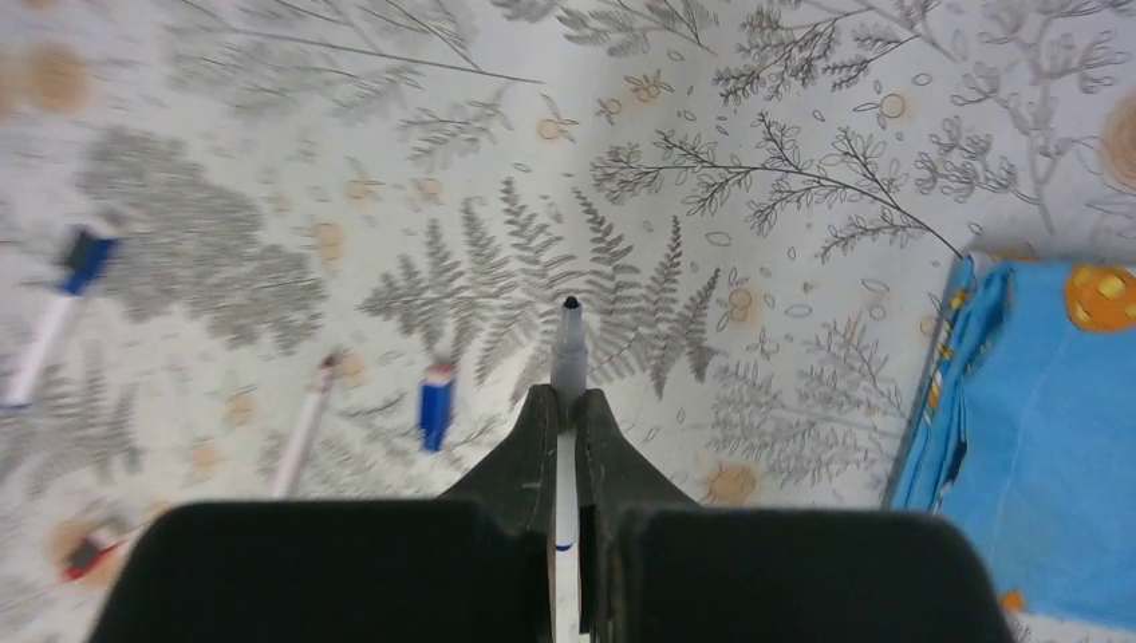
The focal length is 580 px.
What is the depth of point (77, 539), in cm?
30.4
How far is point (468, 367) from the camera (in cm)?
26.2
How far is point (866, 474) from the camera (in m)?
0.252
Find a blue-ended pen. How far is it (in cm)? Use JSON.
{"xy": [85, 260], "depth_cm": 26.0}
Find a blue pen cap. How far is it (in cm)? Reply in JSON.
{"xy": [436, 409], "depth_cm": 25.6}
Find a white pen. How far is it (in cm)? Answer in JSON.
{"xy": [290, 465], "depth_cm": 27.6}
